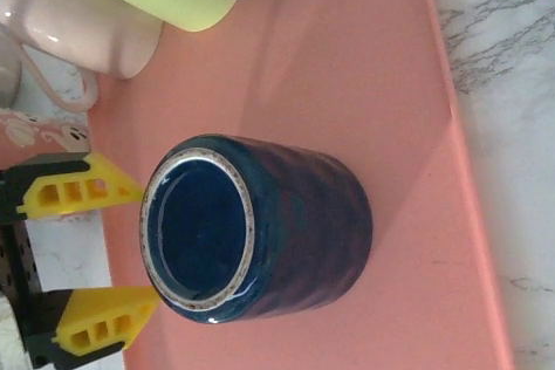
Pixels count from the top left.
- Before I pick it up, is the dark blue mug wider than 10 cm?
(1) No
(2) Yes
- 1
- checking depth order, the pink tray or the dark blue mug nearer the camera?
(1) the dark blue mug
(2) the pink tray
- 1
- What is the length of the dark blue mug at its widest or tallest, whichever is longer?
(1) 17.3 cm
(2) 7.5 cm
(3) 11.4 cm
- 3
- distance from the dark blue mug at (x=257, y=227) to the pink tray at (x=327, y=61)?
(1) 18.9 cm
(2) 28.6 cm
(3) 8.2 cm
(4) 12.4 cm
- 4
